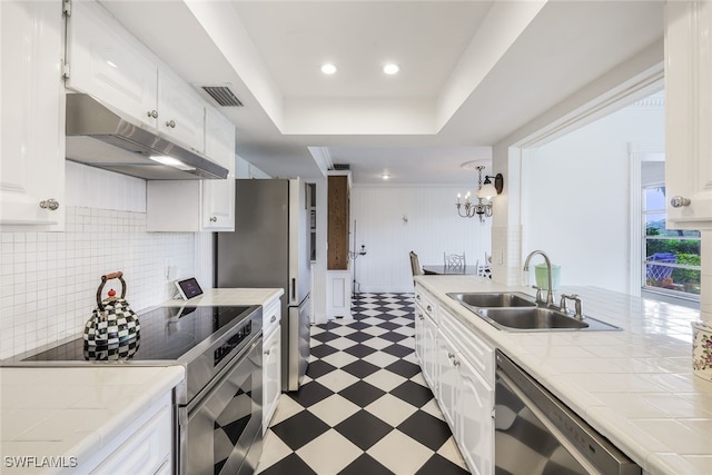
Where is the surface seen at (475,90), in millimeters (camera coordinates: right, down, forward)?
(650, -798, 1669)

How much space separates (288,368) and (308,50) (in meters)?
2.28

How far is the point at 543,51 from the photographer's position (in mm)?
1294

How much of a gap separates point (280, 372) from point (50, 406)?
5.83 feet

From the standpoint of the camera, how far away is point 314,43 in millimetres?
1710

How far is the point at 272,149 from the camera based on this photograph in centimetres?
288

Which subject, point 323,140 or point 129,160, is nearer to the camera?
point 129,160

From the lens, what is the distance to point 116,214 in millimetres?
1563

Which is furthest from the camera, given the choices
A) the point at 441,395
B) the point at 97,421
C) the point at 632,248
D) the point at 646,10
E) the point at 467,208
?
the point at 467,208

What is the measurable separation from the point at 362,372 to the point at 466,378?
1.45 metres

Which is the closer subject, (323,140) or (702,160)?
(702,160)

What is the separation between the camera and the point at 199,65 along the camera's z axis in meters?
1.44

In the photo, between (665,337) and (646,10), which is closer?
(646,10)

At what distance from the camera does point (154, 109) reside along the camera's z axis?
4.40 ft

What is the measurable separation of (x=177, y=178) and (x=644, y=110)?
11.8ft

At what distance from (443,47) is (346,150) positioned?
2.29 meters

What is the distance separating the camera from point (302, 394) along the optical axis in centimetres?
247

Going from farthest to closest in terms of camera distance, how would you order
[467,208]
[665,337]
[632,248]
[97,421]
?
[467,208] > [632,248] > [665,337] > [97,421]

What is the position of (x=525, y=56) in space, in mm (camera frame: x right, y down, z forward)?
(734, -785, 1329)

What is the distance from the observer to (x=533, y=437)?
1014mm

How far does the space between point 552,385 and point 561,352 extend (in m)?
0.27

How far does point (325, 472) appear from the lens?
5.49 feet

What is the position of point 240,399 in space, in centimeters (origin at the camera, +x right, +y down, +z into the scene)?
(-56, 79, 149)
